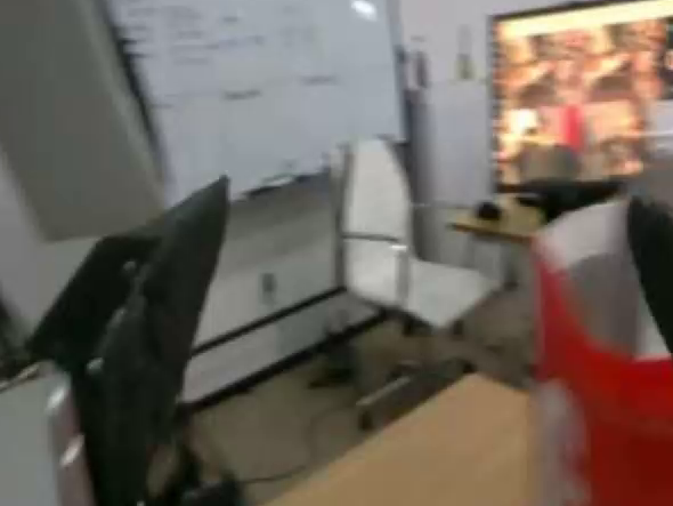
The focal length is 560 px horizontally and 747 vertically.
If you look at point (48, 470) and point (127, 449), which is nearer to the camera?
point (48, 470)

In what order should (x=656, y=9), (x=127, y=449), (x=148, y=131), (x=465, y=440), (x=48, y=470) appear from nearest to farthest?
(x=48, y=470)
(x=127, y=449)
(x=465, y=440)
(x=656, y=9)
(x=148, y=131)

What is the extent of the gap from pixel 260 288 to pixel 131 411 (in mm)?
3150

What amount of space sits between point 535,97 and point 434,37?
2286 mm

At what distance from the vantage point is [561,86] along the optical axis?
55.80 inches

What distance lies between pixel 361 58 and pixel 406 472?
276.8 cm

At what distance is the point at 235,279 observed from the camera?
312.3cm

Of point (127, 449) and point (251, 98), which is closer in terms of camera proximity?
point (127, 449)

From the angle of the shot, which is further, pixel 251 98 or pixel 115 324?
pixel 251 98

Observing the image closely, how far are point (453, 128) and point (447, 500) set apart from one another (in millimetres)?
3128

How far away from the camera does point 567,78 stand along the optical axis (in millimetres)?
1411

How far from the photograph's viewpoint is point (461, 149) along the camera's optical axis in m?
3.648

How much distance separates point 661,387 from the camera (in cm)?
25.5

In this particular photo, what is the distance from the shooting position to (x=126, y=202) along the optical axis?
165.4 centimetres

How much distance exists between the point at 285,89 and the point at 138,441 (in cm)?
300.9

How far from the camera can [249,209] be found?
3.125m

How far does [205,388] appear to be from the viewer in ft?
9.975

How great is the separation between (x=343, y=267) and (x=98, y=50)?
1331 millimetres

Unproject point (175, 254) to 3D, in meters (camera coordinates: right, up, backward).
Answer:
(-0.030, 0.000, -0.108)

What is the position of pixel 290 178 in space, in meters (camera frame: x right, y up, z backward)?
(-0.244, 0.306, -3.030)

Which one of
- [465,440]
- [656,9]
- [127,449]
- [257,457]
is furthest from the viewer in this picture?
[257,457]

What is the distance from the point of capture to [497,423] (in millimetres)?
785

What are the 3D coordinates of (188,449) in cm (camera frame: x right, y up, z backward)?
(-57.8, -57.9, -227.2)
